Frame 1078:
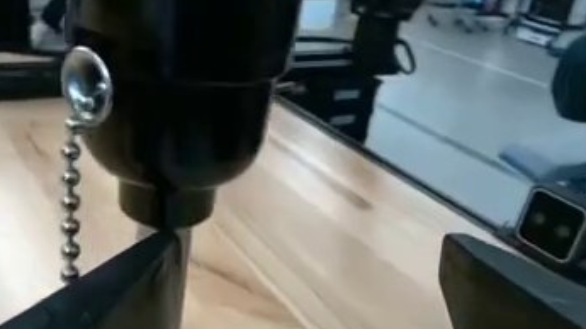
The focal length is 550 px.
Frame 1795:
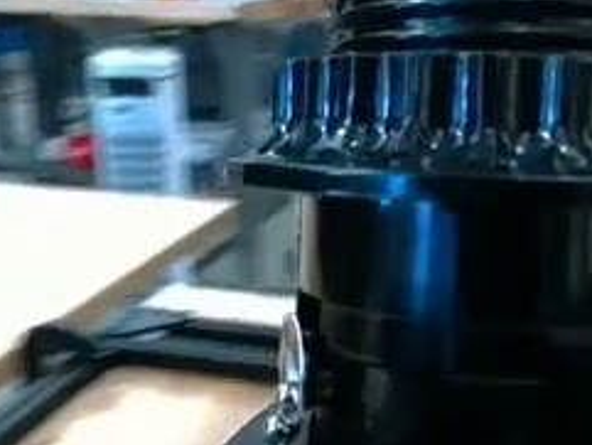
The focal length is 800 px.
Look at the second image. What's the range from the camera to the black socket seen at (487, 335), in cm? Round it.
The range from the camera to the black socket seen at (487, 335) is 7 cm.
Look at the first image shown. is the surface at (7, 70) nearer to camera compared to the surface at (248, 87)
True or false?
false
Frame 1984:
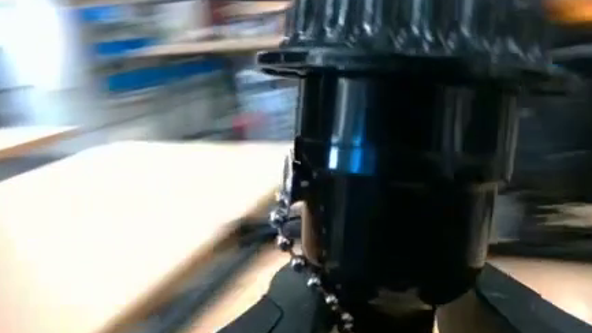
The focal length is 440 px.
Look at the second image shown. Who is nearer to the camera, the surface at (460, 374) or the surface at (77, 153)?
The surface at (460, 374) and the surface at (77, 153) differ in depth, and the closer of them is the surface at (460, 374).
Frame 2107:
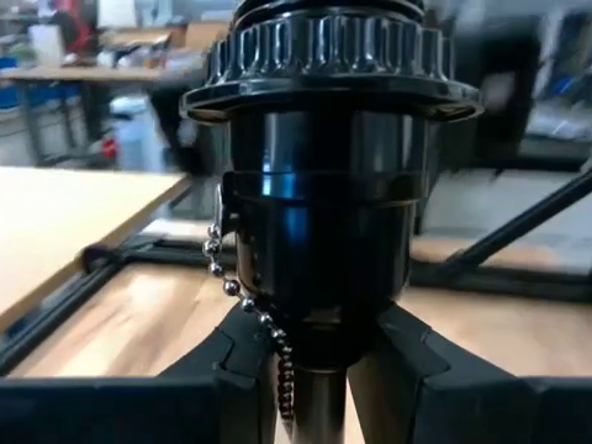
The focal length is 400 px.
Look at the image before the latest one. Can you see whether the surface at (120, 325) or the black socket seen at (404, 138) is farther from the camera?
Checking the surface at (120, 325) against the black socket seen at (404, 138), the farther from the camera turns out to be the surface at (120, 325).
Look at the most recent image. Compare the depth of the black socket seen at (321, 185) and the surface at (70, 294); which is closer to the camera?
Depth-wise, of the black socket seen at (321, 185) and the surface at (70, 294), the nearer is the black socket seen at (321, 185).
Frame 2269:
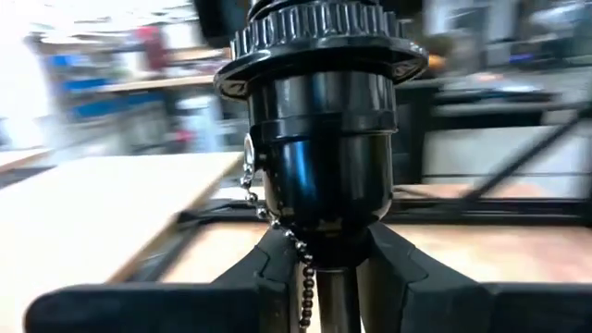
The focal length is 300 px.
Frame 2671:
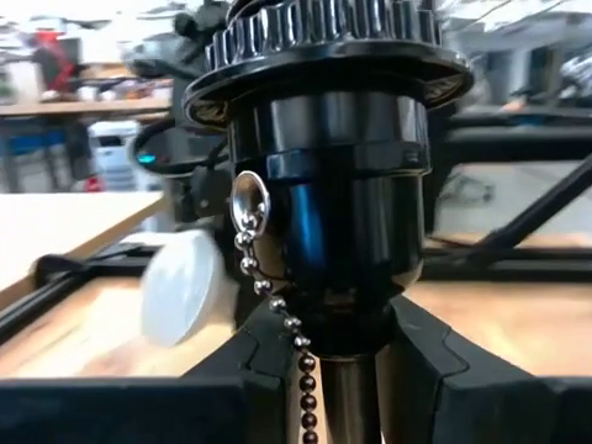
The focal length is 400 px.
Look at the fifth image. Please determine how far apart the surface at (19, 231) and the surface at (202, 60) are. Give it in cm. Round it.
distance from the surface at (19, 231) to the surface at (202, 60) is roughly 202 cm
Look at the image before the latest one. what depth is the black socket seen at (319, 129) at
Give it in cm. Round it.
Measured from the camera, the black socket seen at (319, 129) is 7 cm away.
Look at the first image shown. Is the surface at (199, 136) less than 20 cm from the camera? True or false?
true
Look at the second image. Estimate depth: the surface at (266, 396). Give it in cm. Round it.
The estimated depth of the surface at (266, 396) from the camera is 62 cm.
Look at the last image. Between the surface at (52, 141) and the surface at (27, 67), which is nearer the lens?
Between the surface at (52, 141) and the surface at (27, 67), the nearer to the camera turns out to be the surface at (27, 67).
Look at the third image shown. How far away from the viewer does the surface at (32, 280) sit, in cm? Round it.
Measured from the camera, the surface at (32, 280) is 67 cm away.
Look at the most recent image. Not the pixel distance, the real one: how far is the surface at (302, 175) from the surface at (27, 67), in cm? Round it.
The 3D distance between the surface at (302, 175) and the surface at (27, 67) comes to 303 cm.
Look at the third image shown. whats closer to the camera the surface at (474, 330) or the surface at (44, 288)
For the surface at (474, 330) versus the surface at (44, 288), closer to the camera is the surface at (474, 330).
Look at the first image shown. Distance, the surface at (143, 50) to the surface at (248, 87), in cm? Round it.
distance from the surface at (143, 50) to the surface at (248, 87) is roughly 2 cm
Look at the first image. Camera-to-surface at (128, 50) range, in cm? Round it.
As far as I can tell, the surface at (128, 50) is 8 cm from the camera.
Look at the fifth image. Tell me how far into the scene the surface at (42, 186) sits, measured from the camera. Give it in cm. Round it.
The estimated depth of the surface at (42, 186) from the camera is 97 cm.
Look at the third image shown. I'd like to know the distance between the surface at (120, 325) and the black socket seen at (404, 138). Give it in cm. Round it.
Measured point to point, the surface at (120, 325) and the black socket seen at (404, 138) are 54 cm apart.
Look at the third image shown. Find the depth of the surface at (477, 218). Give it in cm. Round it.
The surface at (477, 218) has a depth from the camera of 7 cm.
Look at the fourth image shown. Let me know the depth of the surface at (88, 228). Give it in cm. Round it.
The distance from the camera to the surface at (88, 228) is 77 cm.
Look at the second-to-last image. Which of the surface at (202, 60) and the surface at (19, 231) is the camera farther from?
Comparing the surface at (202, 60) with the surface at (19, 231), the object at greater depth is the surface at (202, 60).
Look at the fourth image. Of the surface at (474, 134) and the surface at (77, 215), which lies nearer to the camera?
Measured from the camera, the closer of the surface at (474, 134) and the surface at (77, 215) is the surface at (474, 134).
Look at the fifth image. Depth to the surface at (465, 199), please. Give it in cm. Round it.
From where the picture was taken, the surface at (465, 199) is about 56 cm away.
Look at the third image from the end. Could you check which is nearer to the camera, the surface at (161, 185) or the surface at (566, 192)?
When the surface at (161, 185) and the surface at (566, 192) are compared by distance to the camera, the closer is the surface at (566, 192).
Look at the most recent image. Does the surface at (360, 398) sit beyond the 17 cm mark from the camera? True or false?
false
